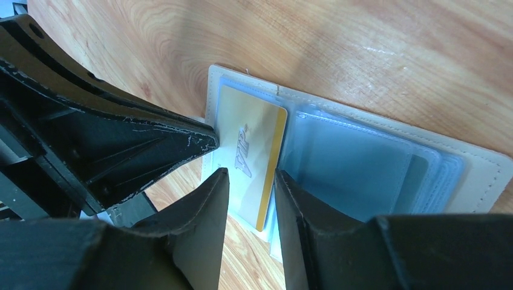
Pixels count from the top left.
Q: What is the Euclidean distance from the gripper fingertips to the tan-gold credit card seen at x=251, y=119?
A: 3.6 cm
